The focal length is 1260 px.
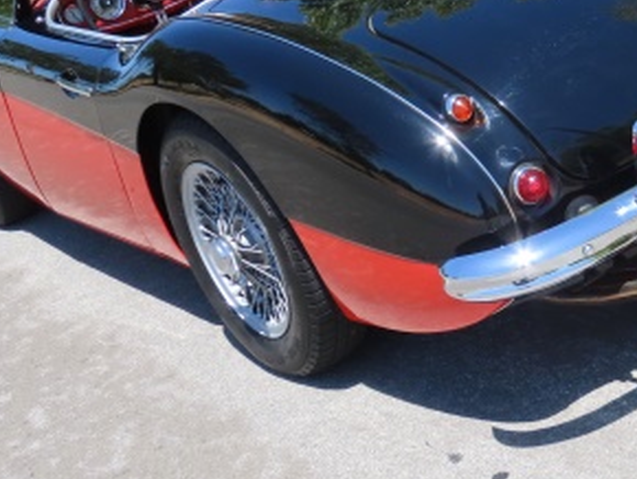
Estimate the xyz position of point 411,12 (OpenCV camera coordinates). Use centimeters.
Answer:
(24, -58, 317)

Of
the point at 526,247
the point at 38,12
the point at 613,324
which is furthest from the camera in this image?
the point at 38,12

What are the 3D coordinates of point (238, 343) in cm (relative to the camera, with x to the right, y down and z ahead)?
(-24, 32, 398)

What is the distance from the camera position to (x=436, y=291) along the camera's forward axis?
2868 mm

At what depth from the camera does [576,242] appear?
2637 mm

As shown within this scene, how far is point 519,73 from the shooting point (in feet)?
9.51

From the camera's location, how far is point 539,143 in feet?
9.09

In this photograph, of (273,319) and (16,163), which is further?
(16,163)

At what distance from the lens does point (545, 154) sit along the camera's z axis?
276 centimetres

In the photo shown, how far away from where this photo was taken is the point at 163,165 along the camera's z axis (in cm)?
368

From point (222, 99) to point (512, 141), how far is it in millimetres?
816

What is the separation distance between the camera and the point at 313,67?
302 centimetres

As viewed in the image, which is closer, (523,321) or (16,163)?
(523,321)

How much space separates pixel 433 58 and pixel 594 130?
1.38ft

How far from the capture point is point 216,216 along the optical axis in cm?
362

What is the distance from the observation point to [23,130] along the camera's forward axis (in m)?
4.65

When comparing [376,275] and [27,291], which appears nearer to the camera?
[376,275]

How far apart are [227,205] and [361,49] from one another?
71 cm

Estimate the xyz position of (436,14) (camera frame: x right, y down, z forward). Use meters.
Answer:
(0.29, -0.57, 3.14)

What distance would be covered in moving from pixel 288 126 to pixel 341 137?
0.58ft

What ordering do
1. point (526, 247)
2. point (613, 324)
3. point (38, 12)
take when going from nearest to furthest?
point (526, 247) → point (613, 324) → point (38, 12)

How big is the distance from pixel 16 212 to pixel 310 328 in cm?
278

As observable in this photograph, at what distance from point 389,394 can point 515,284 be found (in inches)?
36.5
